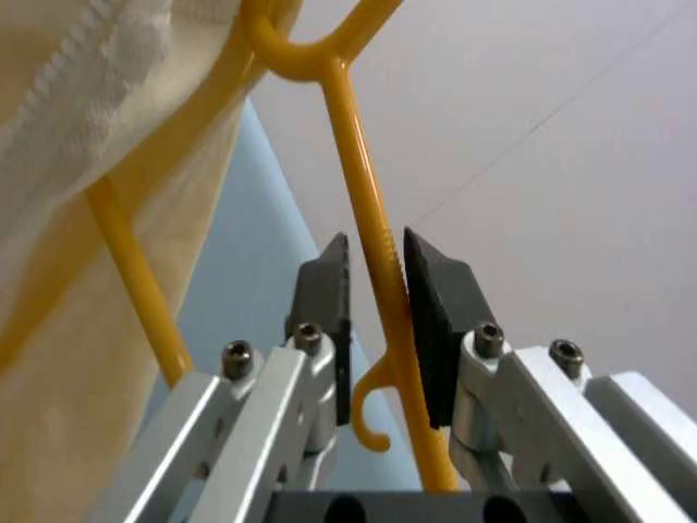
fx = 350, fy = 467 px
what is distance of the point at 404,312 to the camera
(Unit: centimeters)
12.0 cm

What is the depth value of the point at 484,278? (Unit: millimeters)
573 mm

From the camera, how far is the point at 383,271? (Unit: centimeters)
12.0 cm

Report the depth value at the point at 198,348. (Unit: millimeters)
581 mm

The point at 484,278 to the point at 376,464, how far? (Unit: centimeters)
27.7 cm

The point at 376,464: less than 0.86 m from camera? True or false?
true

